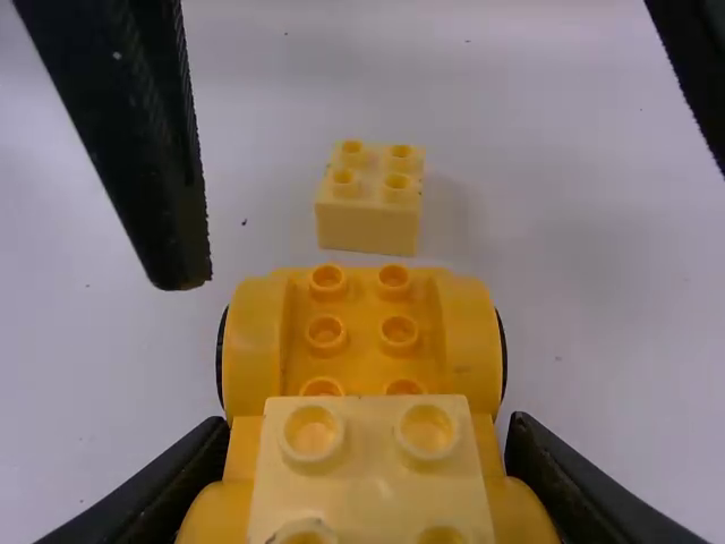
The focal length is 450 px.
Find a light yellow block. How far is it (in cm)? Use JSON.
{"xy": [368, 222], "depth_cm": 13.9}
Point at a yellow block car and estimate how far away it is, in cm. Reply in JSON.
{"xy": [363, 346], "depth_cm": 9.6}
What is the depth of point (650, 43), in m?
0.267
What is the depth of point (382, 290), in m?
0.104
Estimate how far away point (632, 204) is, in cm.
16.7
